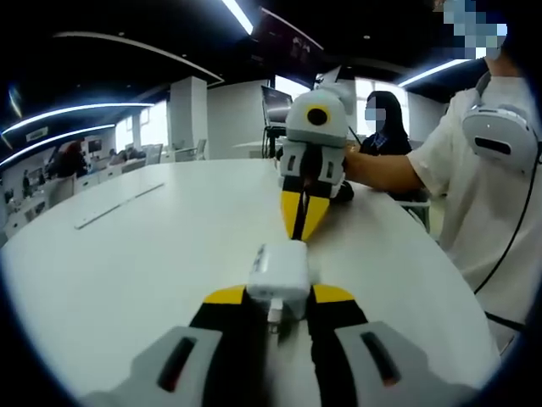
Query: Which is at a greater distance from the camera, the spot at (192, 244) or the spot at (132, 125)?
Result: Probably the spot at (132, 125).
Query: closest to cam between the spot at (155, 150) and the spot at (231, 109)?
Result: That's the spot at (155, 150).
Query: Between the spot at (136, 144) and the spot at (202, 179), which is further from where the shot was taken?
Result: The farther one is the spot at (136, 144).
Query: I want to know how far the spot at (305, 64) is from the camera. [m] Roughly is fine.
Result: It's roughly 0.9m from the lens.
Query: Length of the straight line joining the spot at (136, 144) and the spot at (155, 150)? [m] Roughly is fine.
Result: ~4.2m
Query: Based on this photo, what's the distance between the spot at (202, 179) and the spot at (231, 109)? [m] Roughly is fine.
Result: About 4.8m.
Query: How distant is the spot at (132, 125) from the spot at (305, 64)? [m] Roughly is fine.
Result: Looks like 6.6m.
